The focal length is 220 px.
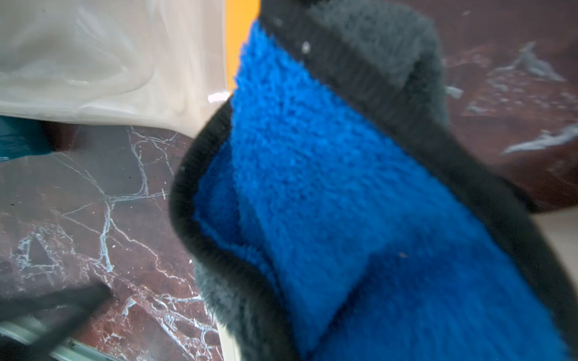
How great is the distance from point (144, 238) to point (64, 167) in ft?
0.340

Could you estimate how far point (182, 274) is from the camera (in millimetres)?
200

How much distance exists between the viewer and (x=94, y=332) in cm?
26.3

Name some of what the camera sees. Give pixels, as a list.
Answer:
- cloth (350, 190)

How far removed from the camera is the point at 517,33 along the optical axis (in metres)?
0.104

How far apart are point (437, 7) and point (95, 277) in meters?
0.363

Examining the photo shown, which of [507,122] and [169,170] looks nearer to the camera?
[507,122]

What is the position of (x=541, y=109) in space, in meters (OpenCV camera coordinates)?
(0.126, -0.033, 0.108)

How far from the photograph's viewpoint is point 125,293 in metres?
0.229

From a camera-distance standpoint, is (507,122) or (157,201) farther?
(157,201)

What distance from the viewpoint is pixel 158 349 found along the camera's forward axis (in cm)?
23.8

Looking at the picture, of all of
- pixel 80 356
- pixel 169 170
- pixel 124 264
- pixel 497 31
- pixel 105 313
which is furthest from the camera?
pixel 80 356

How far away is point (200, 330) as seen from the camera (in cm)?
21.2

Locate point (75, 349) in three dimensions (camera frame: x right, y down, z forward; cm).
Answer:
(-28.7, 21.2, 28.7)

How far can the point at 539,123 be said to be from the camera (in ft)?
0.359

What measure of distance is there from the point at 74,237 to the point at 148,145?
15.3 cm

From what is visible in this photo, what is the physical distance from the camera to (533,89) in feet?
0.351

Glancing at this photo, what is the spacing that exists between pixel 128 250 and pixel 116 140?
0.102 metres
